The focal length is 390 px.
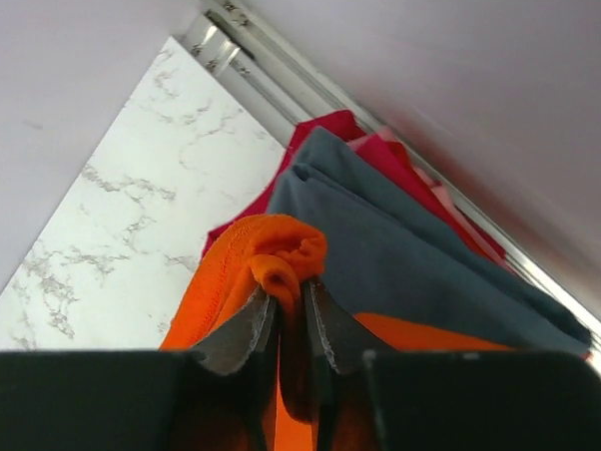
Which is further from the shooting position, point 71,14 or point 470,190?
point 71,14

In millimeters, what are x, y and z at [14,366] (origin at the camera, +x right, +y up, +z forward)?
(-25, -12, 33)

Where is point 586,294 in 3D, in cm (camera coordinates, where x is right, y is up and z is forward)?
(21.3, -5.2, 28.9)

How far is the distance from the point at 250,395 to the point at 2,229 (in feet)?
1.77

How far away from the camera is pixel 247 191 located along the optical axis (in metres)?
0.40

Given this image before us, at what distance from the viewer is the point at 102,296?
47.2 centimetres

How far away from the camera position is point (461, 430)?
0.098 feet

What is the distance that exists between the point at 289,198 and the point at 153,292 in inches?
10.14

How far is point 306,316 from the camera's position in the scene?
105 mm

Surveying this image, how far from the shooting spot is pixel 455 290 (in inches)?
8.31

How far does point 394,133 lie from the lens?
34.1 centimetres

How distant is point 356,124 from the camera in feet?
1.19

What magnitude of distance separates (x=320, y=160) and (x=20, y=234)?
44.5 cm

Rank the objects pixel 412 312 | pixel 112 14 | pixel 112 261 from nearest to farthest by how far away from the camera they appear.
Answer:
pixel 412 312
pixel 112 14
pixel 112 261

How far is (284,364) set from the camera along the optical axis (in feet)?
0.37

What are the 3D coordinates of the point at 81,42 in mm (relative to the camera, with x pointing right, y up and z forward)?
(-210, 176, 368)

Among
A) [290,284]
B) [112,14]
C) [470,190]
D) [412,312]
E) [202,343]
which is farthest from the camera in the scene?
[112,14]

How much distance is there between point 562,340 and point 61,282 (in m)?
0.54

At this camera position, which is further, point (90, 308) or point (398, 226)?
point (90, 308)

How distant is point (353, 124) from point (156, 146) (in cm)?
22.8

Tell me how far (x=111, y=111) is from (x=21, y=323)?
32.6 cm

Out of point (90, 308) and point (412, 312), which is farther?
point (90, 308)

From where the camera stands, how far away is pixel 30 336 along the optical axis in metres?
0.52
